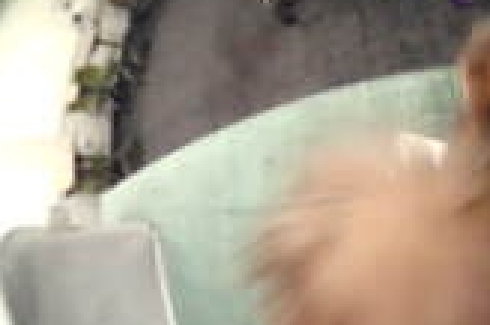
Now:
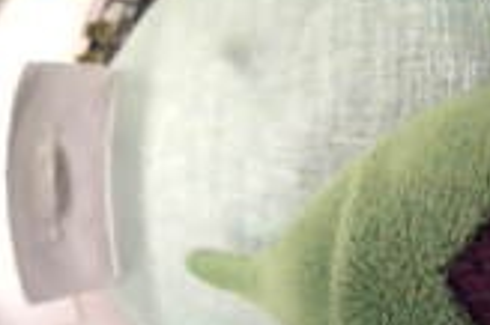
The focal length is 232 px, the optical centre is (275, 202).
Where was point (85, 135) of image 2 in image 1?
out of view
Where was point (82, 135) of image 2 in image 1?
out of view
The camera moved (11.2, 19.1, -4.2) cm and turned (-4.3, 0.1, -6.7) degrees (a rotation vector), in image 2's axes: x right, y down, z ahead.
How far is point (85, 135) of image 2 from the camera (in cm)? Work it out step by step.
Same point in image 1: out of view, so can't triangulate
Estimated depth ≈ 24.1 cm
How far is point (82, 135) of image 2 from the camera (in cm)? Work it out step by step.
Same point in image 1: out of view, so can't triangulate
Estimated depth ≈ 23.8 cm
